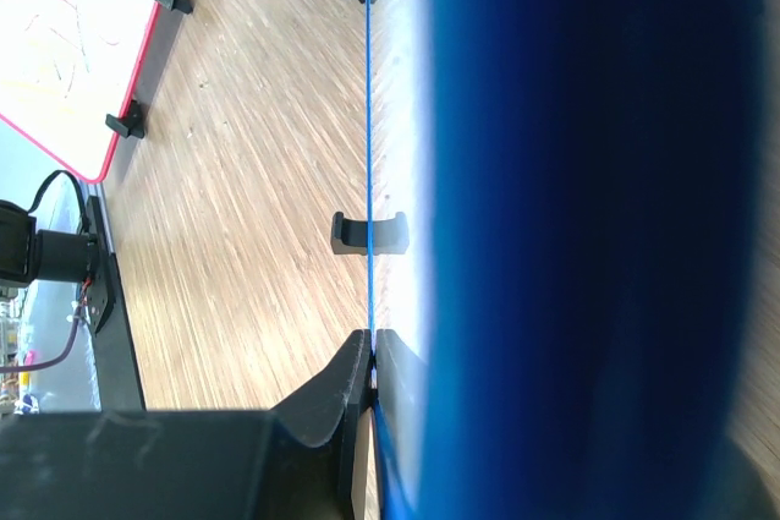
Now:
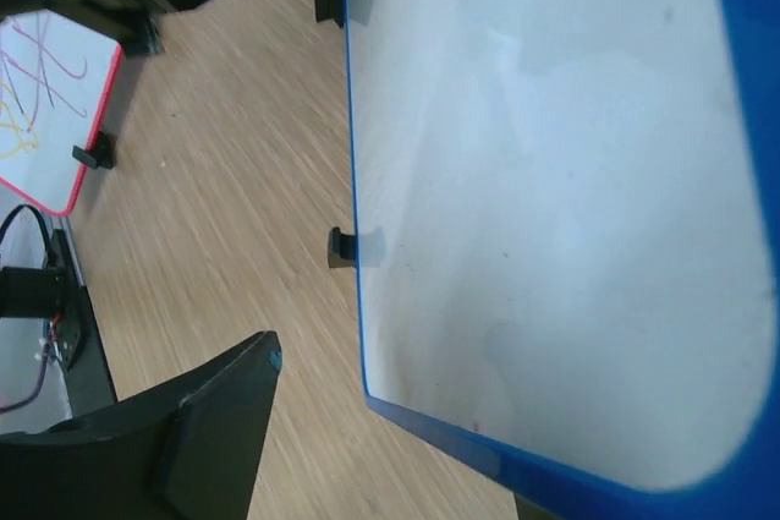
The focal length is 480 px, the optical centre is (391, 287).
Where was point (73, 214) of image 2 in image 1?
[107, 182]
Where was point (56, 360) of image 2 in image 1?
[86, 323]
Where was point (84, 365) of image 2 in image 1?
[110, 330]
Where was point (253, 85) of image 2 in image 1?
[278, 56]
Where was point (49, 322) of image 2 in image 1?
[81, 286]
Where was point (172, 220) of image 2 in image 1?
[195, 193]
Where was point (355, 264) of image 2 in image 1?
[364, 251]
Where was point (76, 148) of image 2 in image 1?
[109, 116]
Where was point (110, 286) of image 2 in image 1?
[136, 255]
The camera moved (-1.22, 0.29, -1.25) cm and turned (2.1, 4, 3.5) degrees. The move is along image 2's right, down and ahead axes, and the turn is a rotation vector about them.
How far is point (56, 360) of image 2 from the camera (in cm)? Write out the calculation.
In image 1: (86, 323)
Lens distortion: small
Corrected for the turn = (86, 323) rotated by (-2.1, -4, -3.5) degrees = (39, 364)
Disparity in x = 39 − 56 = -17 px
Pixels from centre = 39 − 391 = -352 px
Depth = (focal length × move right − pixels from centre × move ahead) ÷ disparity = (480 × (-1.22) − (-352) × (-1.25)) ÷ (-17) = (-585.6 − 440) ÷ (-17) = -1025.6 ÷ (-17) = 60.3 cm
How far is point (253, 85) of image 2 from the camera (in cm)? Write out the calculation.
In image 1: (278, 56)
Lens distortion: small
Corrected for the turn = (278, 56) rotated by (-2.1, -4, -3.5) degrees = (231, 81)
Disparity in x = 231 − 253 = -22 px
Pixels from centre = 231 − 391 = -160 px
Depth = (focal length × move right − pixels from centre × move ahead) ÷ disparity = (480 × (-1.22) − (-160) × (-1.25)) ÷ (-22) = (-585.6 − 200) ÷ (-22) = -785.6 ÷ (-22) = 35.7 cm
